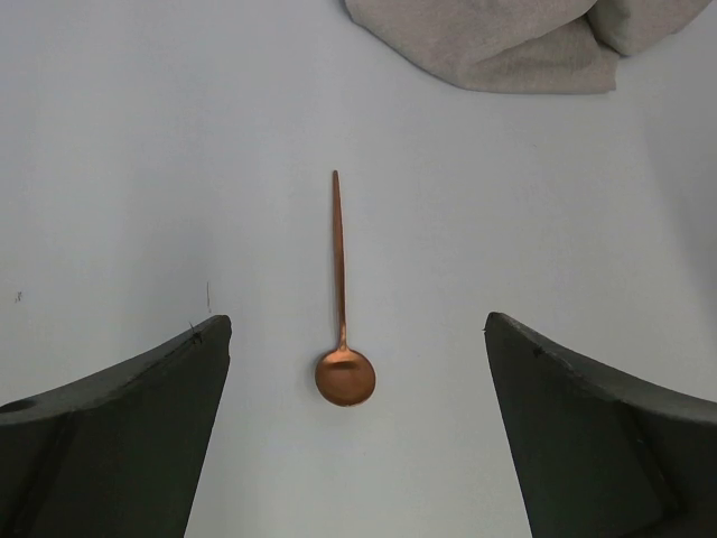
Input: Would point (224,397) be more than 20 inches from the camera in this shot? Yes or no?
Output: no
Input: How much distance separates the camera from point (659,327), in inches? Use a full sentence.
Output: Point (659,327) lies at roughly 17 inches from the camera.
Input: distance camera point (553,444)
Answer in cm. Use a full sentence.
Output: Relative to the camera, point (553,444) sits at a depth of 10 centimetres.
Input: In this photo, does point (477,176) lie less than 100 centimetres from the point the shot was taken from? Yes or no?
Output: yes
